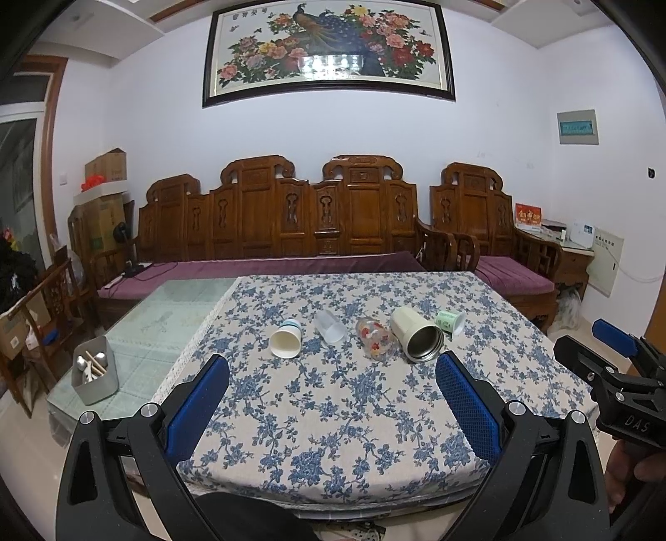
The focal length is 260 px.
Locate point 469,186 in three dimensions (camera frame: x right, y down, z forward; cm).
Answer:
(96.7, -68.0, 153.1)

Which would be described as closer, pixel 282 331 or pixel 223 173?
pixel 282 331

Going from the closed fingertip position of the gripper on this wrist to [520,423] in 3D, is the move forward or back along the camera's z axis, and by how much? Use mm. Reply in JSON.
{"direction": "back", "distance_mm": 74}

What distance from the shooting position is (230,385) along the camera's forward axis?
45.9 cm

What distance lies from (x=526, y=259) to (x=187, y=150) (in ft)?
8.418

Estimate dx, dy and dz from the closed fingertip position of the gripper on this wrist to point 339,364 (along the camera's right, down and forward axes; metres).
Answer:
(0.014, 0.140, 0.396)

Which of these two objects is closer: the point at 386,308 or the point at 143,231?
the point at 386,308

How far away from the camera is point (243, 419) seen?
38.2cm

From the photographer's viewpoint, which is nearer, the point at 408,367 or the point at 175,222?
the point at 408,367

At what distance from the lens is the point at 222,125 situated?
1.445 m

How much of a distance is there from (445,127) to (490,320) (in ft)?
4.837

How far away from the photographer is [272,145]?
1510 millimetres

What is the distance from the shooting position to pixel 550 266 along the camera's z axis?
1170 mm

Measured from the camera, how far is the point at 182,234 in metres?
1.633

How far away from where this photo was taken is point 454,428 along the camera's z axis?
0.346 metres

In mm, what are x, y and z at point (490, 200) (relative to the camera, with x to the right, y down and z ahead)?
(1152, -598, 1538)

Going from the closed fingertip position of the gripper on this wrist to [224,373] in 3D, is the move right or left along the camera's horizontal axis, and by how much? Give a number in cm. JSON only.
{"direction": "left", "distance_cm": 5.1}

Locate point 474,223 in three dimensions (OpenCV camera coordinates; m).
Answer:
(1.002, -0.419, 1.581)

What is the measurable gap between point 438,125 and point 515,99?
2.913 feet

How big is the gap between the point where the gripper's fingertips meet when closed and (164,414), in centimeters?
8.8

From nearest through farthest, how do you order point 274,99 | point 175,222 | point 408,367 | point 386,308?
point 408,367 < point 386,308 < point 274,99 < point 175,222

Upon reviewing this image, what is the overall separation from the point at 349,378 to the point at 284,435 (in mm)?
179

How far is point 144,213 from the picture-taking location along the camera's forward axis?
62.76 inches

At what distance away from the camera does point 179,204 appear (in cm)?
159.2

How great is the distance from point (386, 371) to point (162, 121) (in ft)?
7.367

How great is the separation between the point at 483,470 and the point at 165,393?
1.979 feet

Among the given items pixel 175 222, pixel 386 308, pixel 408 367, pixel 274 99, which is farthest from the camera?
pixel 175 222
